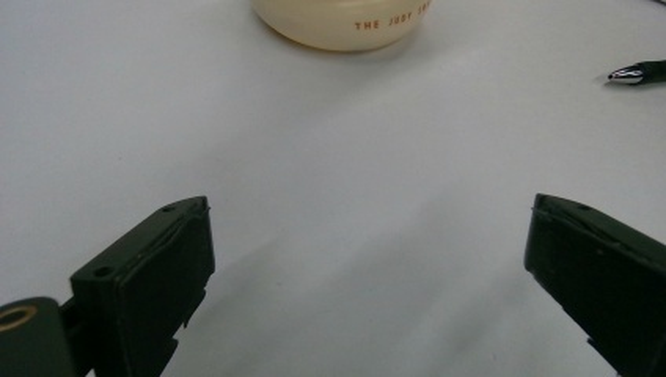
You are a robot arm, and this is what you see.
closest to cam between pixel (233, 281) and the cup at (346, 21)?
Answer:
pixel (233, 281)
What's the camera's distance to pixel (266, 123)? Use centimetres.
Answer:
15.5 centimetres
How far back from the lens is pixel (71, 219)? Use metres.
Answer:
0.124 metres
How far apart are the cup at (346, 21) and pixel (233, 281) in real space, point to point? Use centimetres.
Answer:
12.4 centimetres
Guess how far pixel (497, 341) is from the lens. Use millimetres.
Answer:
111 millimetres
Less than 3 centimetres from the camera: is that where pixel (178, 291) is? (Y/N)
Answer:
N
